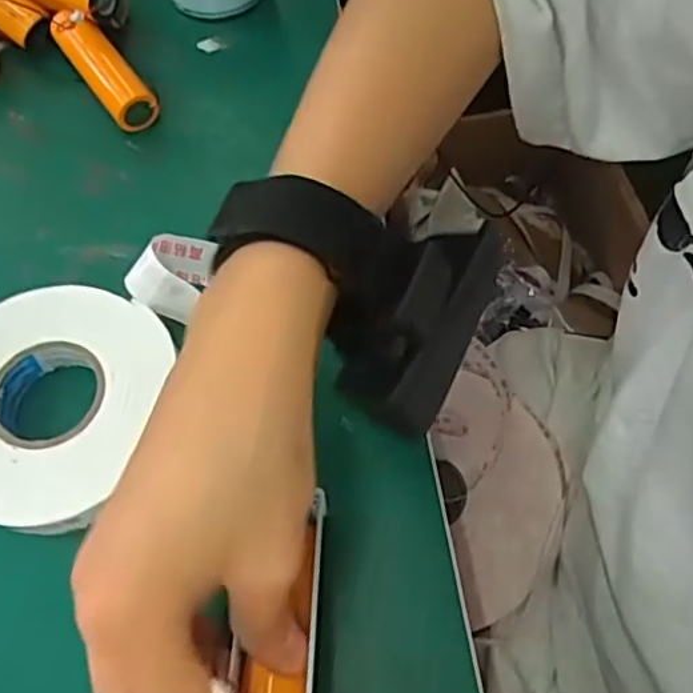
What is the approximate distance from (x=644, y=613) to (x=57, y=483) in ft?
0.858

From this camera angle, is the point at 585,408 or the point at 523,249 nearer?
the point at 585,408

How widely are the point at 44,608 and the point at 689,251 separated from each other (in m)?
0.290

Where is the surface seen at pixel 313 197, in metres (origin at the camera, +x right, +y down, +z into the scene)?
(-0.009, -0.044, 0.220)

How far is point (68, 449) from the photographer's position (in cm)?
28.9

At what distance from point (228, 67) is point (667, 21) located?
228 mm

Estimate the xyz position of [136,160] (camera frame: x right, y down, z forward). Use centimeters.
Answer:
(-10.1, -9.2, 36.8)

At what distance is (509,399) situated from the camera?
1.487ft

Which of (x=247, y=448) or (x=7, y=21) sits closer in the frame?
(x=247, y=448)

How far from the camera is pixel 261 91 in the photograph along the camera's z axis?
0.398m

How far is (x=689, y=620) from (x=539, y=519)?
11.7cm

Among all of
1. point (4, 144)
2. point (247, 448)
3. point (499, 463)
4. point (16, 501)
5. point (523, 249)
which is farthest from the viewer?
point (523, 249)

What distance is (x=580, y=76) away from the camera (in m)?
0.287

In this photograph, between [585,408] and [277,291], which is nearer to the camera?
[277,291]

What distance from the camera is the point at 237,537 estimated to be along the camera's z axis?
0.667 feet

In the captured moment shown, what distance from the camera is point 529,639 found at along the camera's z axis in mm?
419

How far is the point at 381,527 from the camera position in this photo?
11.69 inches

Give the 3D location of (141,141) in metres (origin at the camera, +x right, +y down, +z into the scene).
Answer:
(-0.100, -0.102, 0.373)

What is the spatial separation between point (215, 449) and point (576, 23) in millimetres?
200

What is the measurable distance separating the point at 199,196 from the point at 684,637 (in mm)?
306

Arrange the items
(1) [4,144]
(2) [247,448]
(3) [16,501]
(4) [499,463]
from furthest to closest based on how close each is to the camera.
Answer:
(4) [499,463] > (1) [4,144] > (3) [16,501] > (2) [247,448]

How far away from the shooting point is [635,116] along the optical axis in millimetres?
300

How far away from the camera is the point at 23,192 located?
14.05 inches
